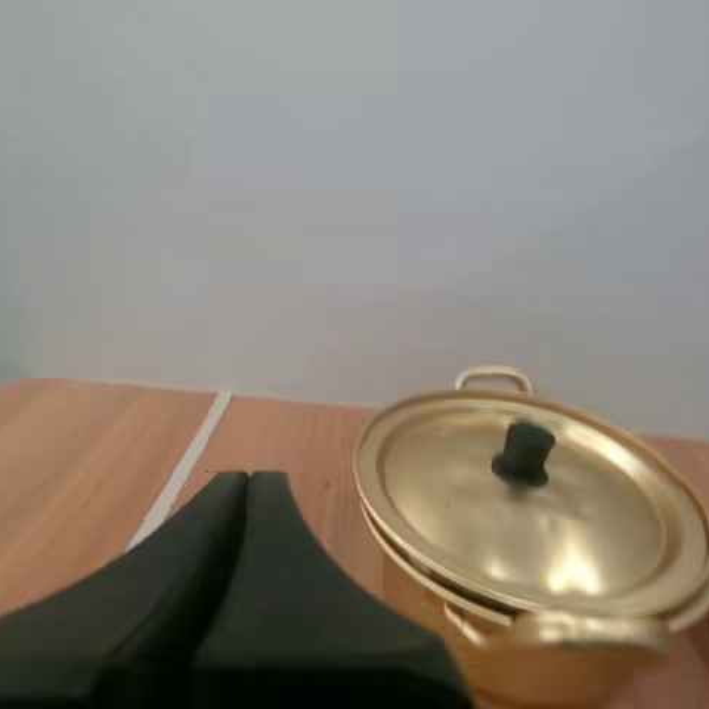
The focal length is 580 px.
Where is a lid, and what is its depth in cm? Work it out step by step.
Position in the image: (533, 505)
Edges: (375, 418), (692, 595)
Apparent size = √((692 − 375)² + (595 − 418)²) = 363 px
Real size ≈ 16.8 cm
Distance = focal length × real size ÷ apparent size = 580 × 16.8 ÷ 363 = 26.8 cm
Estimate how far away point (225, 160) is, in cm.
44.1
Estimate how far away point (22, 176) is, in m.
0.470
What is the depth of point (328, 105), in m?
0.413
